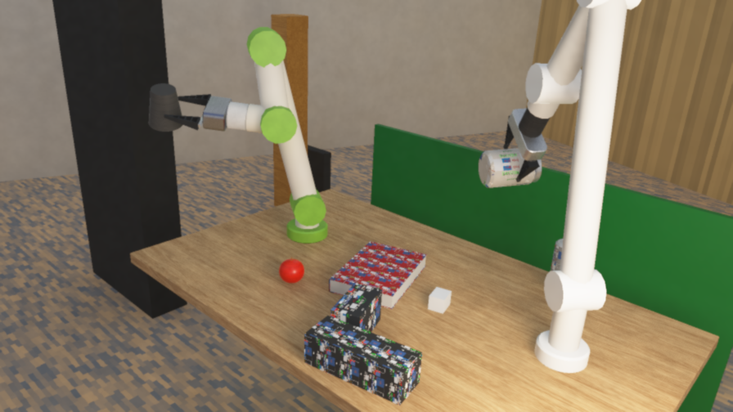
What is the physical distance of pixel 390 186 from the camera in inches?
83.55

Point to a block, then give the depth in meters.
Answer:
(439, 300), 1.291 meters

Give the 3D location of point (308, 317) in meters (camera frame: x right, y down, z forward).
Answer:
(-0.125, 0.242, 1.261)

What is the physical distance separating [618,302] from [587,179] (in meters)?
0.495

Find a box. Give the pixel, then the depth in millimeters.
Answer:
(363, 359), 1028 millimeters

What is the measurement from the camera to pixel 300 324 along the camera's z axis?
123.3cm

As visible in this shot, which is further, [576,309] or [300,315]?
[300,315]

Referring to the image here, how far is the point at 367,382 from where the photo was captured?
104.0cm

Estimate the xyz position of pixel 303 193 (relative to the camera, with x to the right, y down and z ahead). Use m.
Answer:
(-0.168, -0.034, 1.561)

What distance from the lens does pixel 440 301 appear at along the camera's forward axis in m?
1.291

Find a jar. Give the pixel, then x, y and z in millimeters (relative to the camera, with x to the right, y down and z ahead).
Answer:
[504, 168], at (318, -86, 1342)

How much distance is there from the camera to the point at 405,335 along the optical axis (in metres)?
1.214

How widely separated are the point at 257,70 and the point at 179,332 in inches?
52.10

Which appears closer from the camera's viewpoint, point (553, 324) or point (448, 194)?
point (553, 324)

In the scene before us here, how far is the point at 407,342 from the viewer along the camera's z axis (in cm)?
119.3

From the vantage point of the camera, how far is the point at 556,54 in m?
1.087

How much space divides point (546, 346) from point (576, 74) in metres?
0.530

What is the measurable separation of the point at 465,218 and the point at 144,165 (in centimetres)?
119.8

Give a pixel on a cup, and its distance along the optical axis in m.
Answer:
(164, 106), 1.386 m

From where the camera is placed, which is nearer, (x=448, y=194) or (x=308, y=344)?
(x=308, y=344)

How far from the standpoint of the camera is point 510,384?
1083 mm
